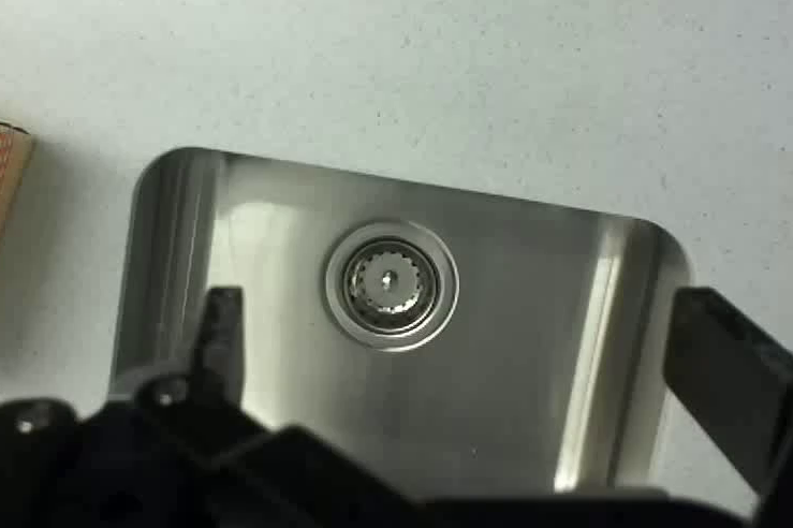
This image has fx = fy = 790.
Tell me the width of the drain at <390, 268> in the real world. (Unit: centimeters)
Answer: approximately 11.5 cm
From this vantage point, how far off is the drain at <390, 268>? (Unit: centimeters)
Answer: approximately 71.4 cm
